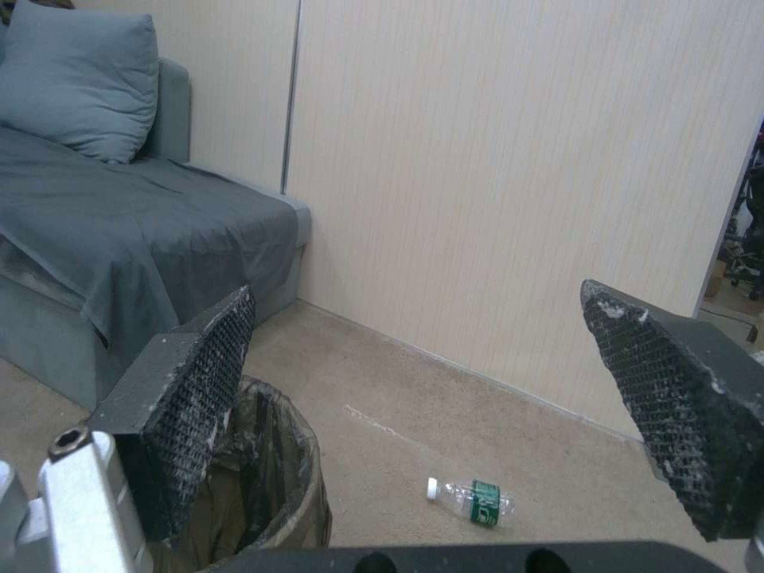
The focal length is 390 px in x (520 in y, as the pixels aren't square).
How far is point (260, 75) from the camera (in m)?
1.402
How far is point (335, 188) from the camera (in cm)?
139.1
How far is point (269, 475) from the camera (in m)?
0.520
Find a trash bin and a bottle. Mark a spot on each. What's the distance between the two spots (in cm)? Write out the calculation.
Trash bin: at (261, 498), depth ≈ 53.0 cm
Bottle: at (478, 500), depth ≈ 79.3 cm
Difference across the image ≈ 37.7 cm
Depth difference = 79.3 - 53.0 = 26.3 cm
Total distance = sqrt(difference across the image^2 + depth difference^2) = sqrt(37.7^2 + 26.3^2) = 46.0 cm
